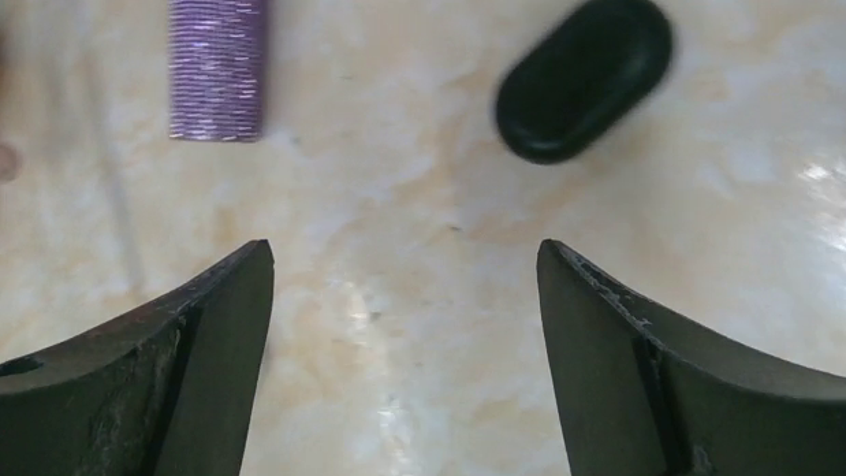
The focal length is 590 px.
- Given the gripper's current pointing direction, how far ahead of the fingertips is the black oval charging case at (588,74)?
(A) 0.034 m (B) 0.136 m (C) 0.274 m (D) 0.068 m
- (D) 0.068 m
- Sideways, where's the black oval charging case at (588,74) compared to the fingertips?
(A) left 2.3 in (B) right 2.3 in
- (B) right 2.3 in
